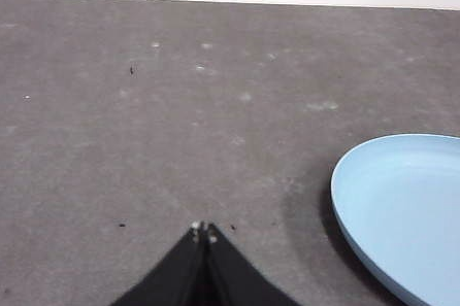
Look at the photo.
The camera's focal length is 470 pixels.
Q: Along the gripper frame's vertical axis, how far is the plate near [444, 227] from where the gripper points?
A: down by 92 millimeters
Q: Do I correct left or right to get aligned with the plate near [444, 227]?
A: right
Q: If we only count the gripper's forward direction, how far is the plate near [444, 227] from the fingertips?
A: 165 millimeters
